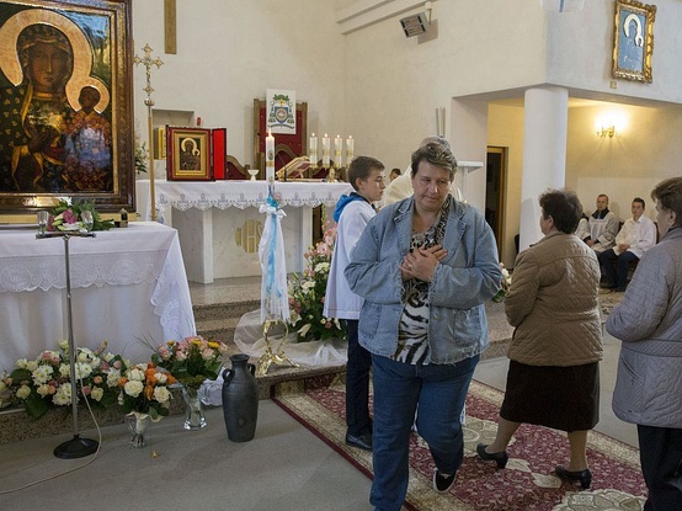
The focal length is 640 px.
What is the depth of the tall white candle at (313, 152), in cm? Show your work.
Endpoints: (313, 132), (313, 167)
Actual size: about 39.1 cm
Apparent size = 167 - 132 = 35 px
Depth = focal length * actual size / apparent size = 640 * 39.1 / 35 = 715.0 cm
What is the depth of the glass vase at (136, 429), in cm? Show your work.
Endpoints: (136, 412), (136, 447)
Actual size: about 21.1 cm
Apparent size = 447 - 412 = 35 px
Depth = focal length * actual size / apparent size = 640 * 21.1 / 35 = 385.8 cm
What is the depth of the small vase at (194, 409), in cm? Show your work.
Endpoints: (190, 387), (191, 431)
Actual size: about 28.1 cm
Apparent size = sqrt((191 - 190)^2 + (431 - 387)^2) = 44 px
Depth = focal length * actual size / apparent size = 640 * 28.1 / 44 = 408.7 cm
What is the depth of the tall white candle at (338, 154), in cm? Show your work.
Endpoints: (338, 134), (338, 169)
Actual size: about 40.9 cm
Apparent size = 169 - 134 = 35 px
Depth = focal length * actual size / apparent size = 640 * 40.9 / 35 = 747.9 cm
